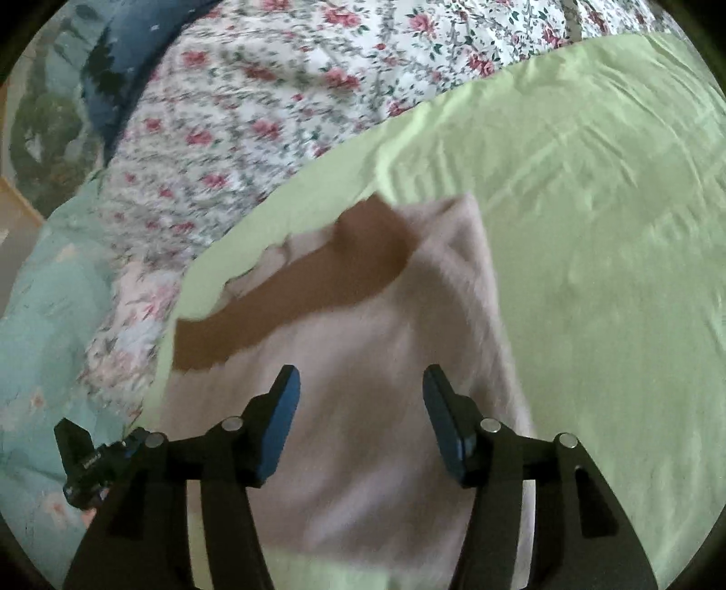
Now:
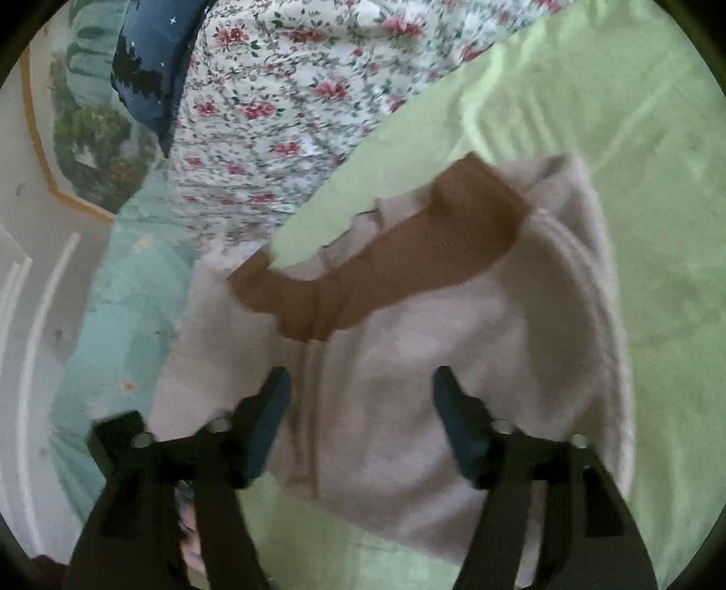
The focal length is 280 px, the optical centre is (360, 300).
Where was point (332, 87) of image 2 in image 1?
[268, 127]
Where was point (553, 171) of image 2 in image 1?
[448, 208]
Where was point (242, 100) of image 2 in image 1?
[187, 125]
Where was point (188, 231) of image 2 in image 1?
[110, 250]
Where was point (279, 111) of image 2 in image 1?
[216, 142]
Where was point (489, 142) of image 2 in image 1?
[396, 187]
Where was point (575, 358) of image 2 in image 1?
[459, 355]
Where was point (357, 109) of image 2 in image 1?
[285, 151]
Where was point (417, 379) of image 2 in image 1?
[313, 392]
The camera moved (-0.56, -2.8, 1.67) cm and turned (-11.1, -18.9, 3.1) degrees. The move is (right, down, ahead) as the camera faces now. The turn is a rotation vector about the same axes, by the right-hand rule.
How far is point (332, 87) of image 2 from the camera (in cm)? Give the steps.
Same point in image 1: (268, 127)
Lens distortion: too large to triangulate
Depth by eye ≈ 32.9 cm
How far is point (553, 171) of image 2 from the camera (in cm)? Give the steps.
Same point in image 1: (448, 208)
Lens distortion: too large to triangulate
Depth by eye ≈ 14.7 cm
